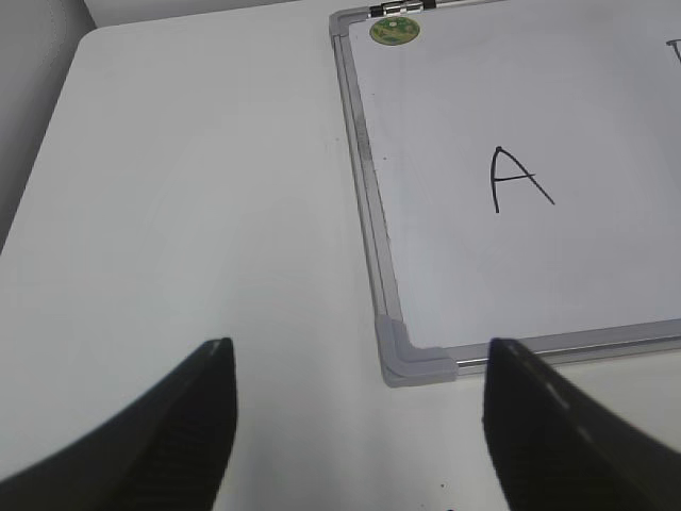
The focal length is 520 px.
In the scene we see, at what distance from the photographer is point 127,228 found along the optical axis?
1.481 ft

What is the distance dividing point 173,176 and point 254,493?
28.9 cm

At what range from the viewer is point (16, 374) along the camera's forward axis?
375 millimetres

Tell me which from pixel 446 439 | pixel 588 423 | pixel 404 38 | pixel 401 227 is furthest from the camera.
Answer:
pixel 404 38

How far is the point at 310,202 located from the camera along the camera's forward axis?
1.481ft

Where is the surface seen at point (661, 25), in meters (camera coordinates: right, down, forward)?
(0.338, -0.224, 0.555)

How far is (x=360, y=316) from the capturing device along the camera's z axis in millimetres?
380

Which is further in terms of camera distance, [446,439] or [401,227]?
[401,227]

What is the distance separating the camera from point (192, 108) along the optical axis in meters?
0.54

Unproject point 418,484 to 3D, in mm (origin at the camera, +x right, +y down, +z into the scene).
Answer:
(46, 146, 311)

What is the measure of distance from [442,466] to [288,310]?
0.15 metres

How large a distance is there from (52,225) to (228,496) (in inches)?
11.28

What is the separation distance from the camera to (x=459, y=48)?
56.1 cm

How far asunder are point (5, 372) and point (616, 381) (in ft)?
1.37

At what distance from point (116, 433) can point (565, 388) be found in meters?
0.07

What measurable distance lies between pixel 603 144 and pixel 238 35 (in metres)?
0.41

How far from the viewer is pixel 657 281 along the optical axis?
374 mm

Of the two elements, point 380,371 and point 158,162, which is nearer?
point 380,371

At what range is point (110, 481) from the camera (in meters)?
0.07

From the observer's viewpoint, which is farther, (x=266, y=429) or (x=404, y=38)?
(x=404, y=38)

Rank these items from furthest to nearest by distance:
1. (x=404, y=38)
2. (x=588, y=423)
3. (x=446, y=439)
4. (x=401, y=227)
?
1. (x=404, y=38)
2. (x=401, y=227)
3. (x=446, y=439)
4. (x=588, y=423)

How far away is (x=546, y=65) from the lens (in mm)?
531

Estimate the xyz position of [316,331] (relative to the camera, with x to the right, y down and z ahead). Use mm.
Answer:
(-17, 67, 377)
